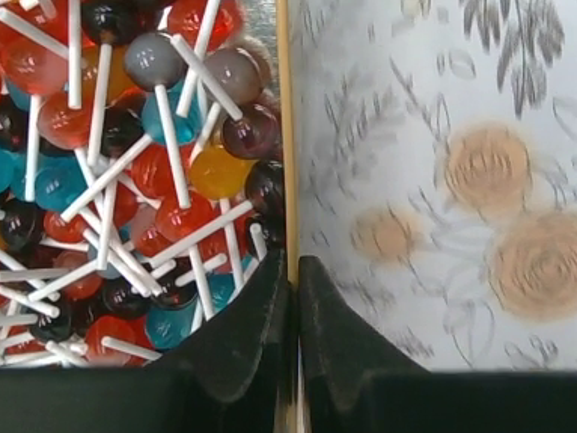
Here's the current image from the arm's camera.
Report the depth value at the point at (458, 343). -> 20.9 centimetres.
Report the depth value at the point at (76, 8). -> 14.8 centimetres.
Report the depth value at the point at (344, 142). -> 18.4 centimetres.
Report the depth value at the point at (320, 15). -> 17.1 centimetres.
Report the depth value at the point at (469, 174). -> 18.6 centimetres.
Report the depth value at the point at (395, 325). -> 20.8 centimetres.
